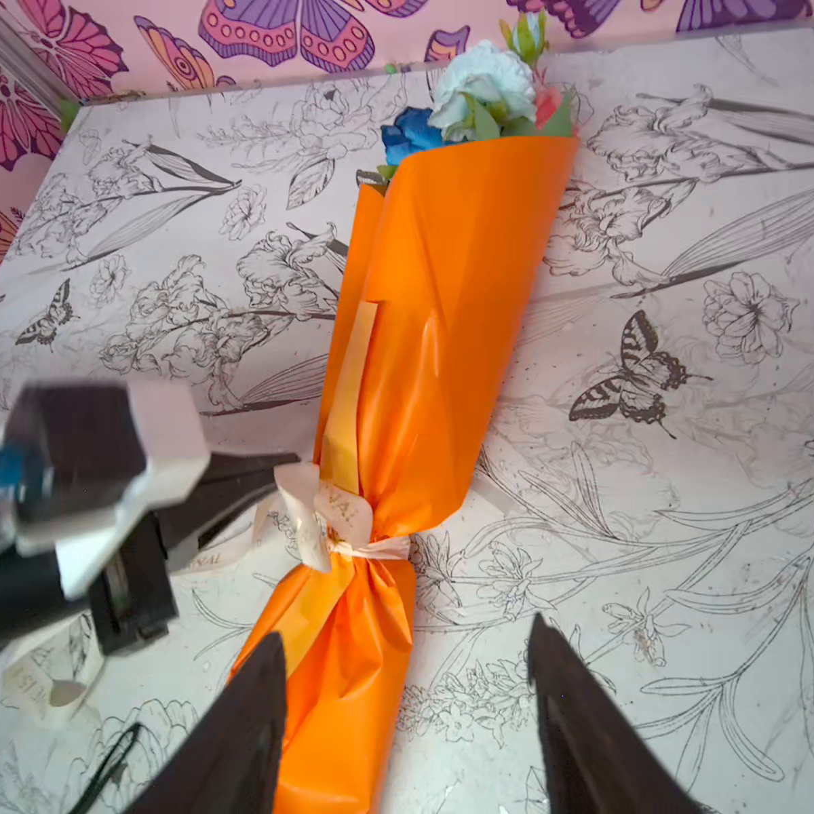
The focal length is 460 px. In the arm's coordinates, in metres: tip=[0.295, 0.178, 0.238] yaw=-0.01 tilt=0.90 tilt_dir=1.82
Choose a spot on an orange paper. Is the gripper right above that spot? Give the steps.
Orange paper: at (448, 241)
Spot straight below the gripper: (512, 615)
Gap right in the picture ~ -0.006 m
Gap up in the picture ~ 0.185 m
Picture right, in the arm's axes = (cos(yaw), sin(yaw)) = (cos(-0.01), sin(-0.01)) = (1.000, -0.010)
Picture up, in the arm's axes = (-sin(yaw), cos(yaw)) = (0.010, 1.000)
Move = gap right * picture right + gap up * picture up = -0.006 * (1.000, -0.010) + 0.185 * (0.010, 1.000) = (-0.004, 0.185) m
Target = tip + move = (0.295, 0.178) + (-0.004, 0.185) = (0.291, 0.363) m
Length of the move = sqrt((-0.004)**2 + 0.185**2) = 0.185 m
Lined up (within 0.02 m)? 0.185 >= 0.02, so no
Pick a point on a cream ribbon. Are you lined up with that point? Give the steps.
Cream ribbon: at (331, 515)
Spot straight below the gripper: (512, 615)
Gap right in the picture ~ -0.093 m
Gap up in the picture ~ 0.053 m
Picture right, in the arm's axes = (cos(yaw), sin(yaw)) = (cos(-0.01), sin(-0.01)) = (1.000, -0.010)
Picture up, in the arm's axes = (-sin(yaw), cos(yaw)) = (0.010, 1.000)
Move = gap right * picture right + gap up * picture up = -0.093 * (1.000, -0.010) + 0.053 * (0.010, 1.000) = (-0.092, 0.054) m
Target = tip + move = (0.295, 0.178) + (-0.092, 0.054) = (0.203, 0.232) m
Length of the move = sqrt((-0.092)**2 + 0.054**2) = 0.107 m
Lined up (within 0.02 m)? 0.107 >= 0.02, so no
